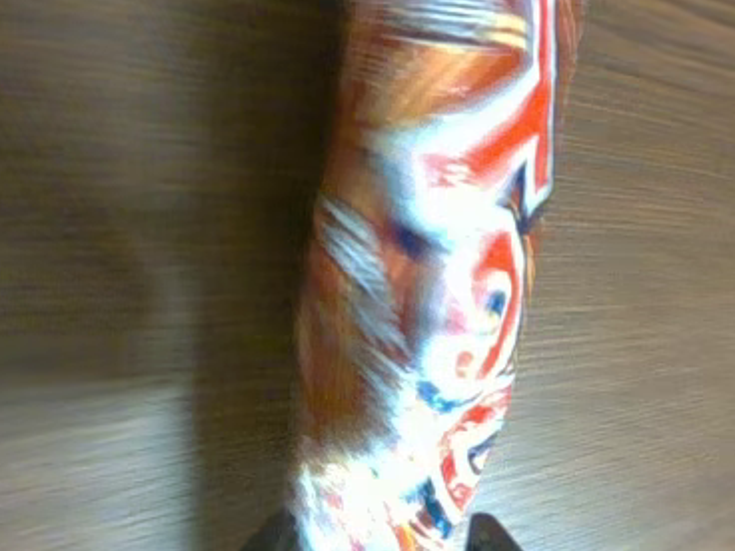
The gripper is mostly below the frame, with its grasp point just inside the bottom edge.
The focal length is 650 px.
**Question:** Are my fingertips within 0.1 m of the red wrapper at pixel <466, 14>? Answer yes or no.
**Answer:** Yes

